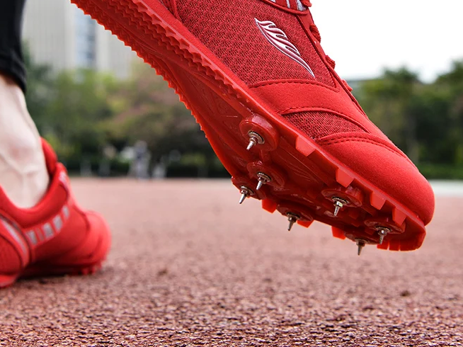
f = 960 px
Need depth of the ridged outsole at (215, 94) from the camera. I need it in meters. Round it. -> 0.47 m
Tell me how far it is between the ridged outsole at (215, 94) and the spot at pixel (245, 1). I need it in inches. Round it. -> 2 in
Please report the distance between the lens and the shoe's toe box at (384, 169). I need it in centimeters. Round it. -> 46 cm
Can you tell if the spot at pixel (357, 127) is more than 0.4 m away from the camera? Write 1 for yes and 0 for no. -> 1
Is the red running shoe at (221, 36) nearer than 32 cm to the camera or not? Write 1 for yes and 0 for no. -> 0
